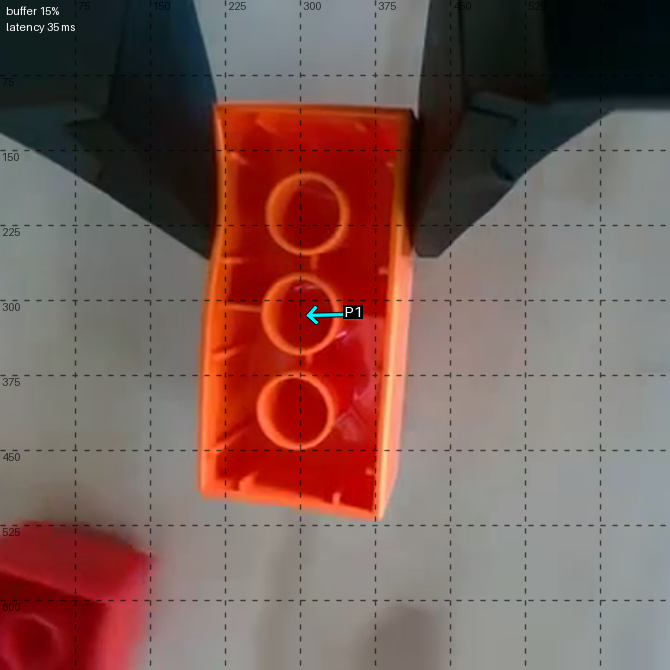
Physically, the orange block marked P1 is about 6.2 centimetres in length.
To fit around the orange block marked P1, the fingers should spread 3.2 centimetres.
